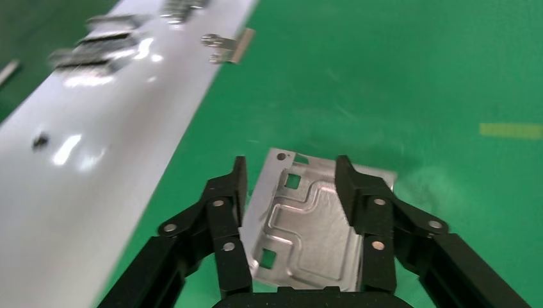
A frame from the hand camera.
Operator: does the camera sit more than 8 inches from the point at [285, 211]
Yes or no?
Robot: Yes.
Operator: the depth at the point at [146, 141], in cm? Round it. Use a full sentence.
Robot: The camera sees the point at [146, 141] at a depth of 44 centimetres.
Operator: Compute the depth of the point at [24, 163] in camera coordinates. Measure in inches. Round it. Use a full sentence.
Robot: Measured from the camera, the point at [24, 163] is 17 inches away.
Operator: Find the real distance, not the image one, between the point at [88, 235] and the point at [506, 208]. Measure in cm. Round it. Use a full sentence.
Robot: The segment joining the point at [88, 235] and the point at [506, 208] has a length of 46 centimetres.
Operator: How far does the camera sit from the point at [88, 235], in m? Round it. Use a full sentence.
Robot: The depth of the point at [88, 235] is 0.36 metres.
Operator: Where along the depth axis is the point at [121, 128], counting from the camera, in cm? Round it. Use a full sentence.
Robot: Relative to the camera, the point at [121, 128] sits at a depth of 46 centimetres.
